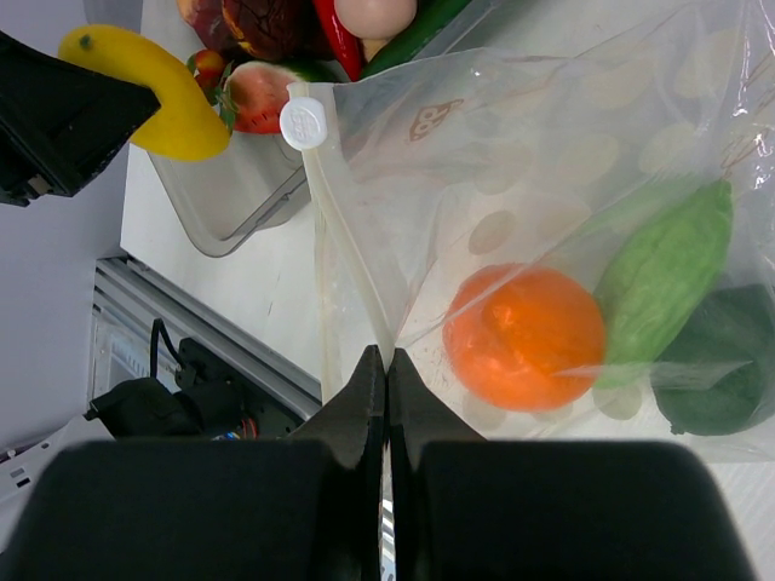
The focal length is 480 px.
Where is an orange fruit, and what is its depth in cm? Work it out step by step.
Location: (517, 347)
Opposite edges: (468, 389), (594, 303)
Size in the image = sqrt((594 - 468)^2 + (389 - 303)^2) = 153 px
Actual size ≈ 8.2 cm
Distance from the camera = focal length * actual size / size in the image = 480 * 8.2 / 153 = 25.7 cm
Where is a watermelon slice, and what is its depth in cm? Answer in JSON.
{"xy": [257, 85], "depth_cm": 40.8}
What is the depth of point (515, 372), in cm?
23.9
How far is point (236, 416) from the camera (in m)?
0.529
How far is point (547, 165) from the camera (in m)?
0.326
